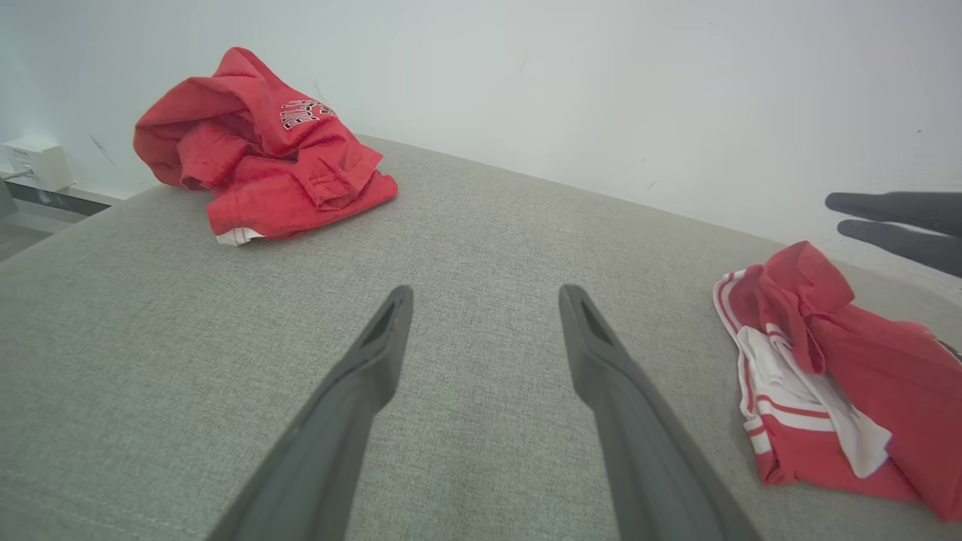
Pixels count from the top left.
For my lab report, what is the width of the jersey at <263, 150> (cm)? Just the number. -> 13.7
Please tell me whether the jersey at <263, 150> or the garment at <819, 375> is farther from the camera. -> jersey
